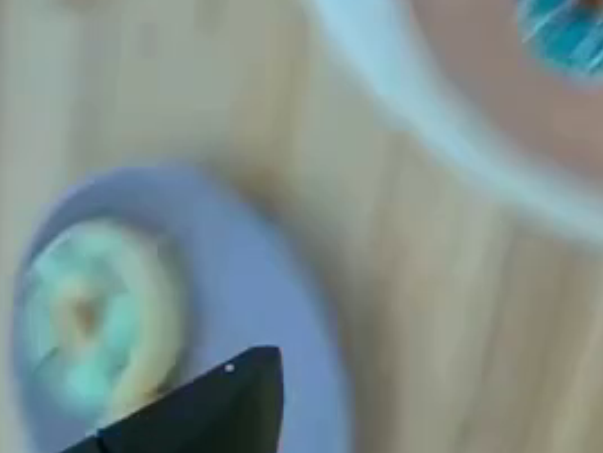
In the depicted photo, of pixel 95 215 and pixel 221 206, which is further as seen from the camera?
pixel 95 215

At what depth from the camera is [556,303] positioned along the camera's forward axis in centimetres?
23.1

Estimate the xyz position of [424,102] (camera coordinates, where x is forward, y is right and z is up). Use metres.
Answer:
(0.251, 0.043, 0.043)

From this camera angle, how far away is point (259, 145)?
30.0cm

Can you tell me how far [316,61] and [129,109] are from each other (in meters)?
0.10

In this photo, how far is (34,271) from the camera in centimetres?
34.2

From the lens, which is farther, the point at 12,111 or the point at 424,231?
the point at 12,111

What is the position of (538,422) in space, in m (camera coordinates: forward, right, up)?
(0.240, 0.082, -0.068)

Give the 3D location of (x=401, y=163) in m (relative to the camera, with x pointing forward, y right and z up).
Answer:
(0.262, 0.037, 0.023)

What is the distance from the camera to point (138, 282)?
31.1cm

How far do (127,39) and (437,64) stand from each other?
16.9 centimetres

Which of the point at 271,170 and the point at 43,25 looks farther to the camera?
the point at 43,25

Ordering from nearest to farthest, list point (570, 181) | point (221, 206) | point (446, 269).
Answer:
point (570, 181) → point (446, 269) → point (221, 206)

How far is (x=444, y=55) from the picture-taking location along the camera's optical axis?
0.22 metres

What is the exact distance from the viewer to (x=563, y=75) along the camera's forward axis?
0.20m

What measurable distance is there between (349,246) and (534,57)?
0.10 m

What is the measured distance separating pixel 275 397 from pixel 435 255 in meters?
0.16

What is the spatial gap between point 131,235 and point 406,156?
0.13 meters

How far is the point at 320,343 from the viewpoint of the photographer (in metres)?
0.27

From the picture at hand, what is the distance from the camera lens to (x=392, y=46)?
25.6 centimetres

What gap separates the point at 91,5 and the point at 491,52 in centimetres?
20.4

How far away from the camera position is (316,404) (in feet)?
0.94

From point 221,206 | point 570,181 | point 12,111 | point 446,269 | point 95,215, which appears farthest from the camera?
point 12,111
